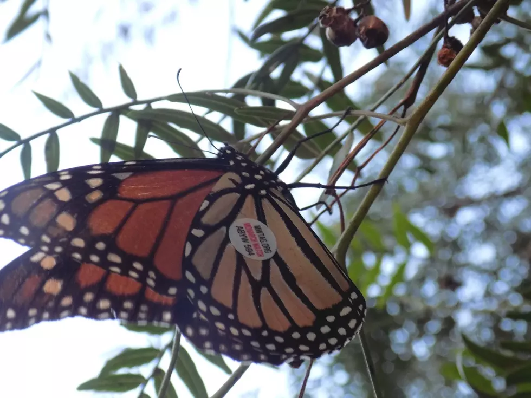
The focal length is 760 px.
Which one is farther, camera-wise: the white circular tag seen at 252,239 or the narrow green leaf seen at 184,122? narrow green leaf
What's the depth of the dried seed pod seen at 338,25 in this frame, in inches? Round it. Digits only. 6
